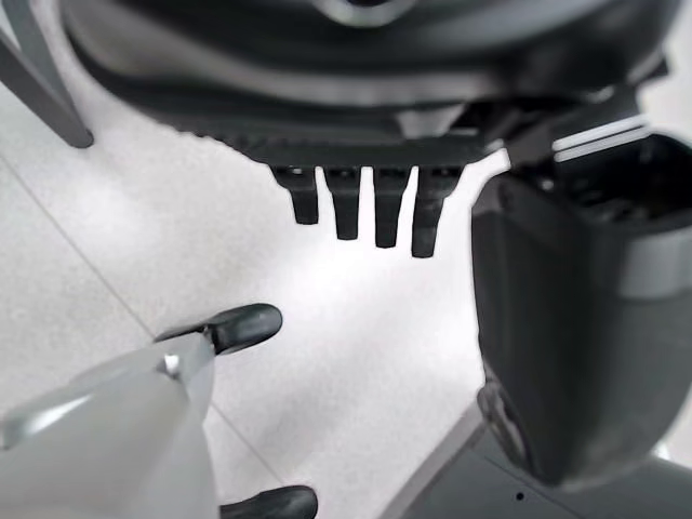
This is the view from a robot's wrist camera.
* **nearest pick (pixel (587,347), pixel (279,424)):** Pixel (587,347)
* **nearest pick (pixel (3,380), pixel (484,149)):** Pixel (484,149)
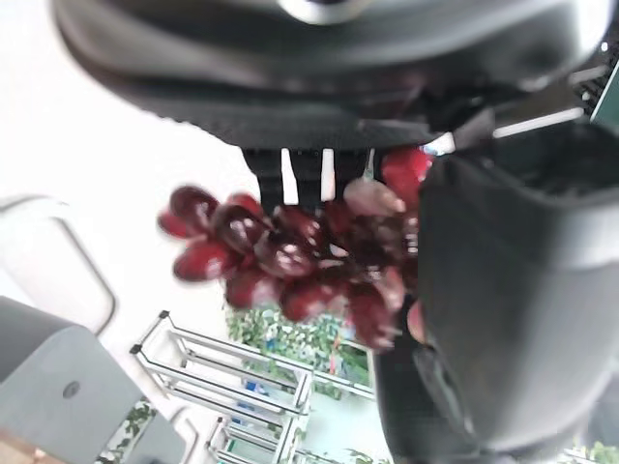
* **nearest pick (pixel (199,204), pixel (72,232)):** Pixel (199,204)
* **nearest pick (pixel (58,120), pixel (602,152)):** Pixel (602,152)
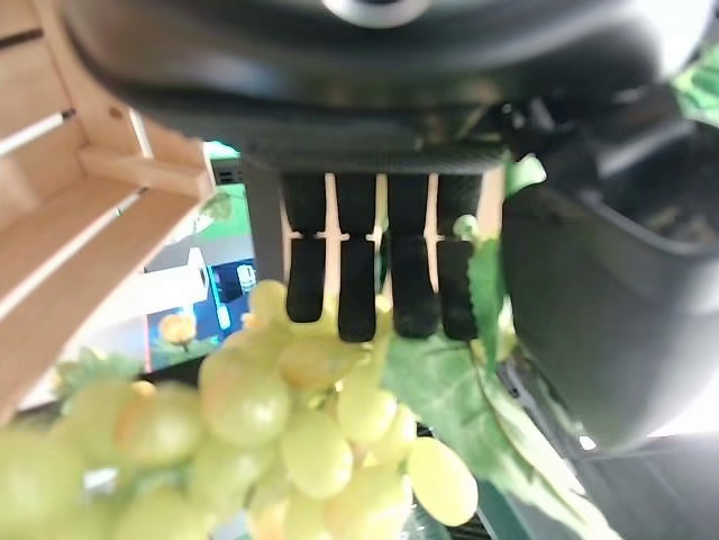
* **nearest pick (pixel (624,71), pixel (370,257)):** Pixel (624,71)
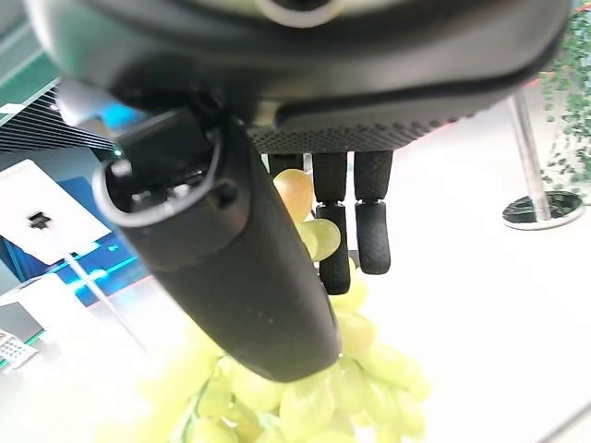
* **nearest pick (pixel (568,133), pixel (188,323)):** Pixel (188,323)
